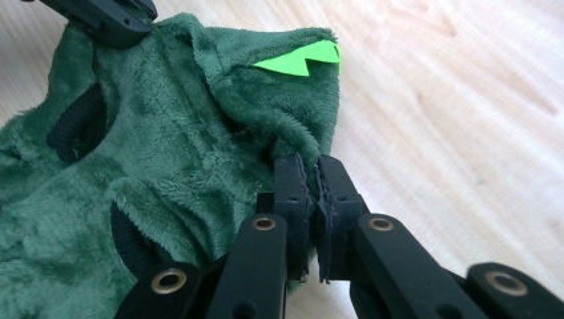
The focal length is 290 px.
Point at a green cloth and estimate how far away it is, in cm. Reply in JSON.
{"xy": [210, 114], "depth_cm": 12.8}
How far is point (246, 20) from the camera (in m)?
0.193
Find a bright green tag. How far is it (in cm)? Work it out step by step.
Location: (319, 51)
Edge pixels: (294, 51), (302, 74)
Apparent span = sqrt((302 - 294)^2 + (74 - 51)^2) = 24 px
Actual span: about 1.1 cm
Depth = focal length * actual span / apparent span = 290 * 1.1 / 24 = 13.3 cm
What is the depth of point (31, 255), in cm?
10.5
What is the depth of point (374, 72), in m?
0.175
